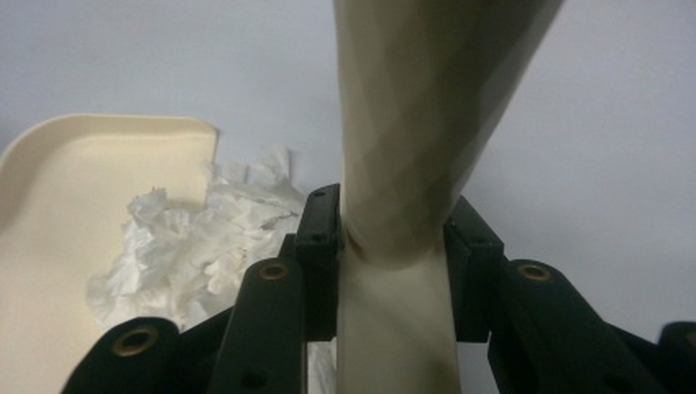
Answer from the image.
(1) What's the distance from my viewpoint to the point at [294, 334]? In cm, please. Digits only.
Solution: 5.6
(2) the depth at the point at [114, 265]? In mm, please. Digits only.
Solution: 177
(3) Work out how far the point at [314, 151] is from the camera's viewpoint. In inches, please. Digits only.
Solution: 8.2
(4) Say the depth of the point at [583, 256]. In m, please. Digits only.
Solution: 0.167
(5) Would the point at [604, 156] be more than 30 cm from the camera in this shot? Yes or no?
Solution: No.
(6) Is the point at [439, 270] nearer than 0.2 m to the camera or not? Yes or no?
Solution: Yes.
